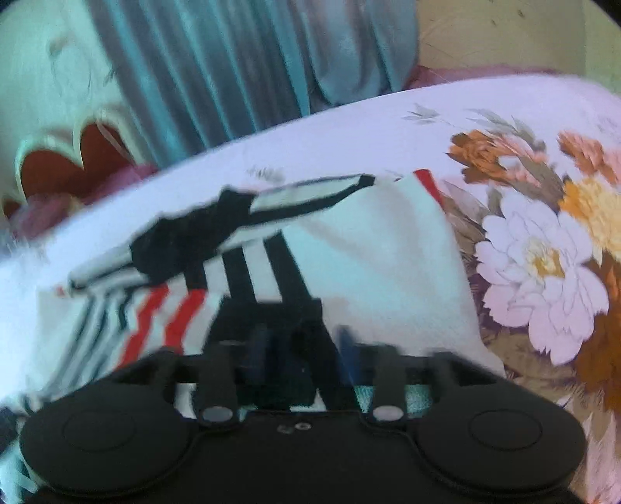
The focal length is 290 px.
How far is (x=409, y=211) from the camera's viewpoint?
0.211 m

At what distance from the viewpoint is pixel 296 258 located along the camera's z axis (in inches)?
8.47

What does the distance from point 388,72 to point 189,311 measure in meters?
1.346

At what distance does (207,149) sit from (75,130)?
0.851m

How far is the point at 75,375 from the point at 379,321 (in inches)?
10.21

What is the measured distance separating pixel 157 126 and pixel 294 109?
697 mm

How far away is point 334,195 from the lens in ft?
0.827

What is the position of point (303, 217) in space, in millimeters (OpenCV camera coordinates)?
(0, -39, 244)

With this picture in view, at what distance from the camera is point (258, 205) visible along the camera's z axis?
0.908ft

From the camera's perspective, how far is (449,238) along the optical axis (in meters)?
0.184

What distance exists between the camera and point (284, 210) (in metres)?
0.261

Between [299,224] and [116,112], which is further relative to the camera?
[116,112]

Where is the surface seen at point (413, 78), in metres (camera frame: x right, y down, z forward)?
(0.536, -0.899, 1.123)

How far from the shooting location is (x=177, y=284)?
0.751 feet

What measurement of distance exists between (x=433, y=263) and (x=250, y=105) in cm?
131.4

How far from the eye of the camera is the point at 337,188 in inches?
10.13

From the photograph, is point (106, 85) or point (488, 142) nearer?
point (488, 142)

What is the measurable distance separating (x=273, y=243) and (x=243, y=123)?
126.6 cm

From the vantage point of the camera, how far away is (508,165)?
0.746 feet

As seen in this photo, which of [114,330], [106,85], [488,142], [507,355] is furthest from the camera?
[106,85]

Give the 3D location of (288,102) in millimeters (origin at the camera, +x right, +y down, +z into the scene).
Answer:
(-72, -776, 1237)

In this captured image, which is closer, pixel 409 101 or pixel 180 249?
pixel 180 249

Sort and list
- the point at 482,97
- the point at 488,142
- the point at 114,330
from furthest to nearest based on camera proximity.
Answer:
the point at 482,97, the point at 488,142, the point at 114,330
